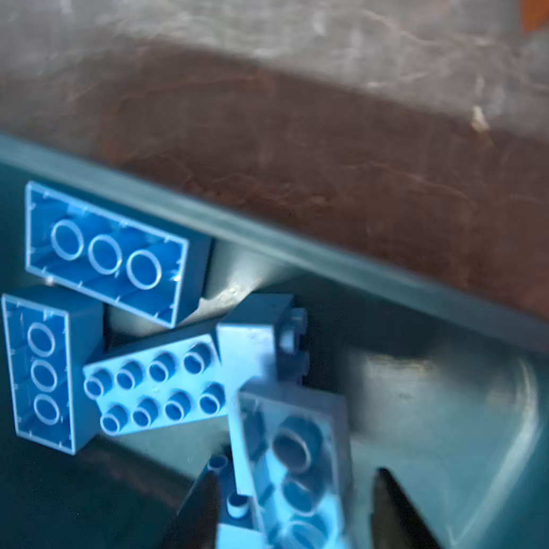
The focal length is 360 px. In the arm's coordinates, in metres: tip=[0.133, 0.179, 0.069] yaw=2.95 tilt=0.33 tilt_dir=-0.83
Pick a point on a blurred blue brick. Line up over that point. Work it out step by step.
Blurred blue brick: pixel (298, 454)
Going straight down, the gripper lands at: (300, 450)
Gap right in the image ≈ -0.001 m
Gap up in the image ≈ -0.001 m
Image right, in the arm's axes = (cos(yaw), sin(yaw)) = (cos(2.95), sin(2.95)) = (-0.982, 0.190)
Image up, in the arm's axes = (-sin(yaw), cos(yaw)) = (-0.190, -0.982)
Move = gap right × image right + gap up × image up = -0.001 × (-0.982, 0.190) + (-0.001) × (-0.190, -0.982) = (0.001, 0.001) m
Goal = tip + move = (0.133, 0.179) + (0.001, 0.001) = (0.134, 0.180) m
Distance to move = √(0.001² + 0.001²) = 0.001 m
Lined up before moving (within 0.02 m)? 0.001 < 0.02, so yes
